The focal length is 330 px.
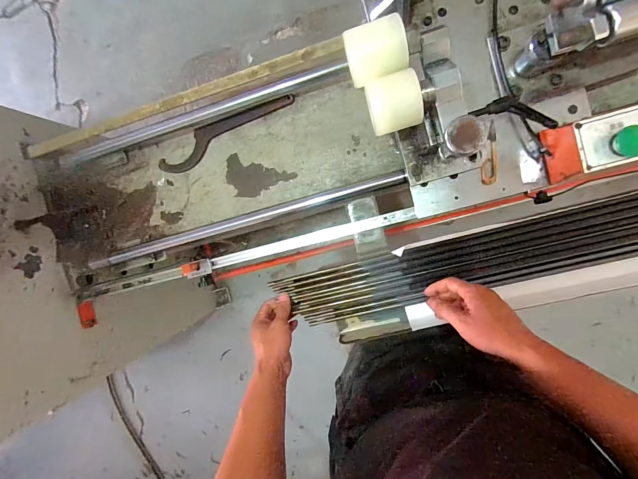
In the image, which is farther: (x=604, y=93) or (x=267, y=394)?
(x=604, y=93)

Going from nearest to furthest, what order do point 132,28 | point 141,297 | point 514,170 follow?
point 514,170, point 141,297, point 132,28

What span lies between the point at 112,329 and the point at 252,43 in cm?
120.5

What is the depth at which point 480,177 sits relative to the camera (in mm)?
544

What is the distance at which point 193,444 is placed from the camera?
1484 mm

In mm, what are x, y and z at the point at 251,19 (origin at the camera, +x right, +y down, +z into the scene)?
(-281, -913, 1361)

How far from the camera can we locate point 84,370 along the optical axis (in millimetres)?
758

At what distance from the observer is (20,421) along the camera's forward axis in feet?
2.00

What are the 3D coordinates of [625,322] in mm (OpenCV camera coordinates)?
(1111, 299, 1189)

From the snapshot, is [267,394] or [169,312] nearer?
[267,394]

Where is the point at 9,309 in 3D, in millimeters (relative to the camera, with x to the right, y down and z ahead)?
(-608, 137, 645)

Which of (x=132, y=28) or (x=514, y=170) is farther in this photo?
(x=132, y=28)

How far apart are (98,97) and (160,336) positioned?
105.6cm

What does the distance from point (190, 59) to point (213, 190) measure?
979 millimetres

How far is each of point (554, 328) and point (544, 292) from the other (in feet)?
2.49

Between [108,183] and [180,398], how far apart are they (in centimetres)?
116.3

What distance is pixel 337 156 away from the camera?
0.68 m

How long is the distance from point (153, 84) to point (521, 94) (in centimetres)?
137.0

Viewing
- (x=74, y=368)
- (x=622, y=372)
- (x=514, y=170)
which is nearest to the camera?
(x=514, y=170)

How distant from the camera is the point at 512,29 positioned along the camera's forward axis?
51.7cm

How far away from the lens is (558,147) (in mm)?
499

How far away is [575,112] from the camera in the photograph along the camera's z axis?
519 millimetres

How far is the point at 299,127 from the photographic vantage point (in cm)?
67.6
